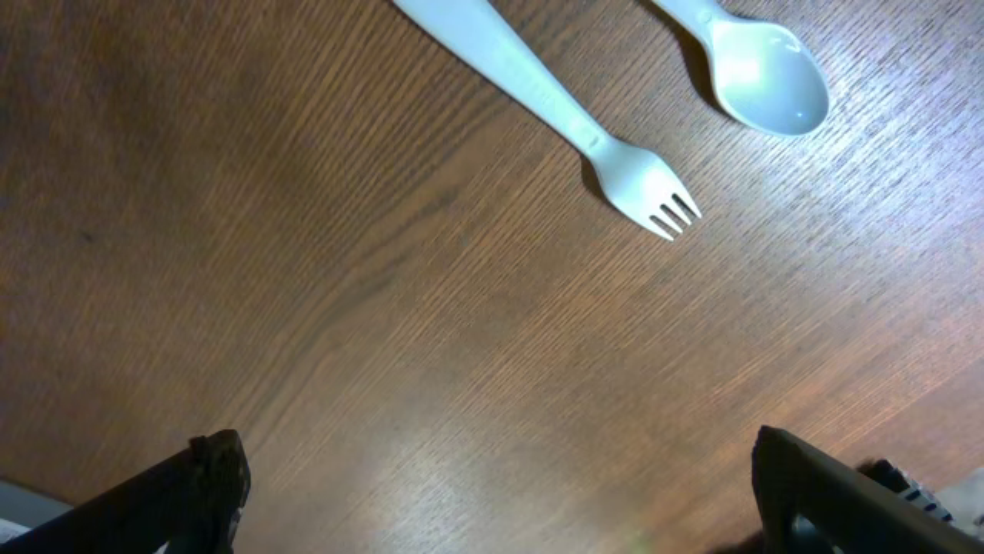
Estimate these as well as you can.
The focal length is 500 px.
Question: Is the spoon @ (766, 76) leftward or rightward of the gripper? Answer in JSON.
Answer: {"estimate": "right"}

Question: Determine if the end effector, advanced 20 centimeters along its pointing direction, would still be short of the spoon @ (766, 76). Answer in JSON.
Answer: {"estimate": false}

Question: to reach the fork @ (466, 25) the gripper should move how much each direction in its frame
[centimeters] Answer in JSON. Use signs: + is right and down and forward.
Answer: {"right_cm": -0.8, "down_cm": -7.9, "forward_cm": 12.6}

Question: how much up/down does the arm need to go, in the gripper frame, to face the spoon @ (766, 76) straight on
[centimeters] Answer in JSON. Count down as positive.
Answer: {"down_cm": -6.2}

